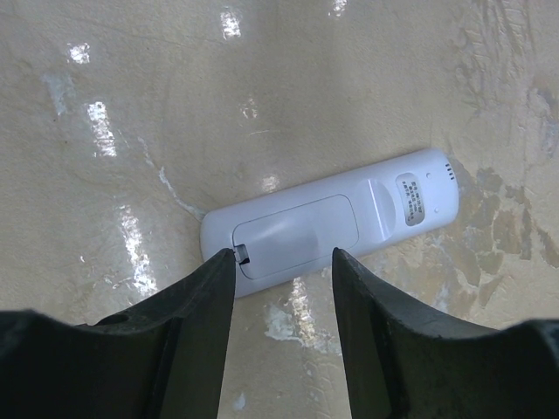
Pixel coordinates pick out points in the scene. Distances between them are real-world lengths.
* **distance from point (453, 109) to point (163, 388):** 21.2 cm
* **lens-to-point (460, 221) distance:** 21.1 cm
* **camera range to point (210, 92):** 17.5 cm
* **nearer item, point (369, 401) vs point (453, 109):** Point (369, 401)
* **point (279, 319) depth (from camera):** 18.9 cm
